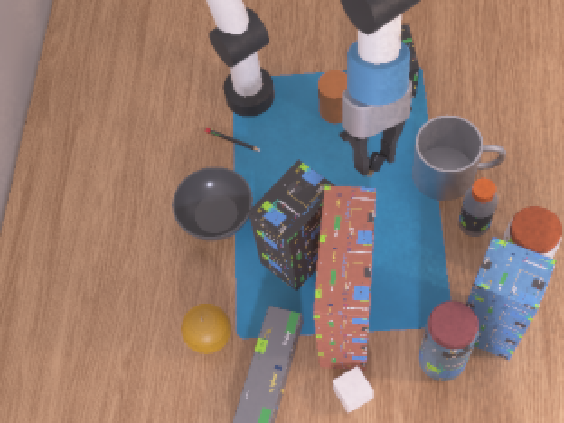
Question: What depth does the camera see the cylinder at <331, 94> at (metres)? Number only.
Answer: 1.22

Question: dist the cube at <353, 389> to the cylinder at <331, 94> (metres)? Number only.
Answer: 0.43

Question: How much distance separates the camera from the point at <384, 118> (metres)? Number only.
Answer: 0.95

